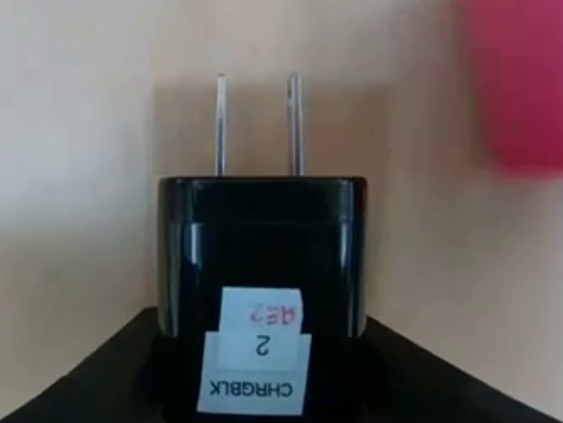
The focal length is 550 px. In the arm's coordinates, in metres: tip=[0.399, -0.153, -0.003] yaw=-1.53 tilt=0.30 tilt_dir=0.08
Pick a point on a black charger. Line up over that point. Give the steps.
Black charger: pixel (258, 300)
Where the gripper would land: (258, 336)
Offset right in the image ~ -0.002 m
Offset up in the image ~ 0.012 m
Image right, in the arm's axes = (cos(yaw), sin(yaw)) = (cos(-1.53), sin(-1.53)) = (0.041, -0.999)
Image up, in the arm's axes = (-sin(yaw), cos(yaw)) = (0.999, 0.041)
Move = offset right * image right + offset up * image up = -0.002 * (0.041, -0.999) + 0.012 * (0.999, 0.041) = (0.012, 0.002) m
Goal = tip + move = (0.399, -0.153) + (0.012, 0.002) = (0.411, -0.151) m
Distance to move = sqrt(0.012**2 + 0.002**2) = 0.012 m
Lined up to begin with (within 0.02 m)? 0.012 < 0.02, so yes
